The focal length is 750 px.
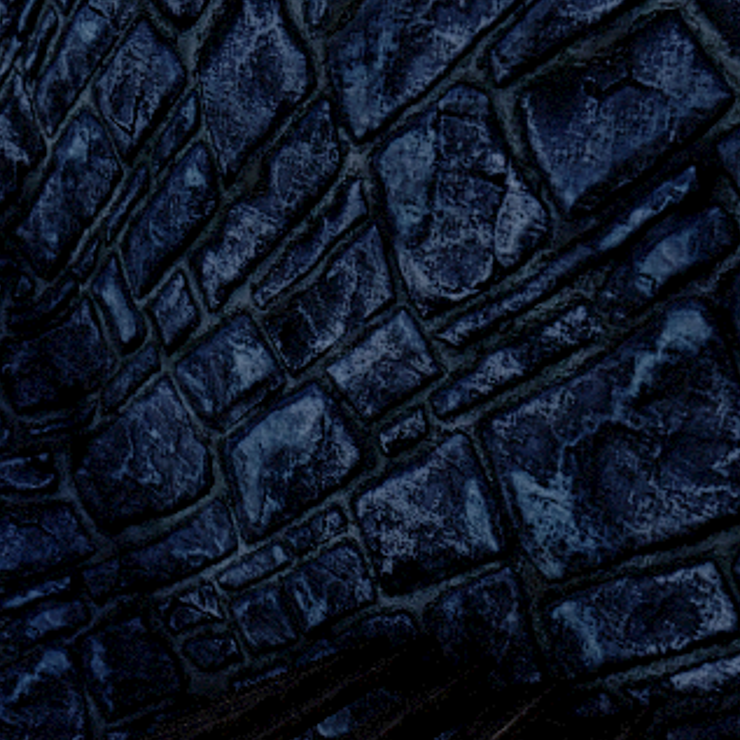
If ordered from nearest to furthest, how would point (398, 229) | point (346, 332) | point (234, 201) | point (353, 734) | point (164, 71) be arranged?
point (353, 734) < point (398, 229) < point (346, 332) < point (234, 201) < point (164, 71)

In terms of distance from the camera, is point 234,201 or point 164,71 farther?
point 164,71

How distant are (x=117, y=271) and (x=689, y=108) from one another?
3.66 meters

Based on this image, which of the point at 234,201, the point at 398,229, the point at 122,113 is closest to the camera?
the point at 398,229

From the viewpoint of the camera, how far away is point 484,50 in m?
3.15

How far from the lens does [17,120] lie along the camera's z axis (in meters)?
5.70

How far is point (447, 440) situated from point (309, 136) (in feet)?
5.30

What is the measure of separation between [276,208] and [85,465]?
2499mm

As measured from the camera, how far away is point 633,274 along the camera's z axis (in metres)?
2.77

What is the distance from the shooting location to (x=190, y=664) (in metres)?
4.95

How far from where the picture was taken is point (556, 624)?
3.09 meters

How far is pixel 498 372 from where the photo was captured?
3208 millimetres

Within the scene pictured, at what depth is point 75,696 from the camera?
15.3 ft

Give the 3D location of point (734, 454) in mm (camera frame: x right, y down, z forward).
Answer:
(1318, 307, 2547)

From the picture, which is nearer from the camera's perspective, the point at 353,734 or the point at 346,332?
the point at 353,734

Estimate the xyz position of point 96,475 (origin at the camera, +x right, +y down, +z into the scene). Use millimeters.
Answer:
(-1859, 769, 5367)

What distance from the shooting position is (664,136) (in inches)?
105

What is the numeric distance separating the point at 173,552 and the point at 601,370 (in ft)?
10.9

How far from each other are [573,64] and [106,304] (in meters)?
3.47

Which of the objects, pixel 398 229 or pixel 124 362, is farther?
pixel 124 362

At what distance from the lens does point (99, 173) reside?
5.10 meters

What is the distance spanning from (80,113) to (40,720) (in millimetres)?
3731

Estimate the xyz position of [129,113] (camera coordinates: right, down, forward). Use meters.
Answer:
(-1.36, -1.44, 4.81)
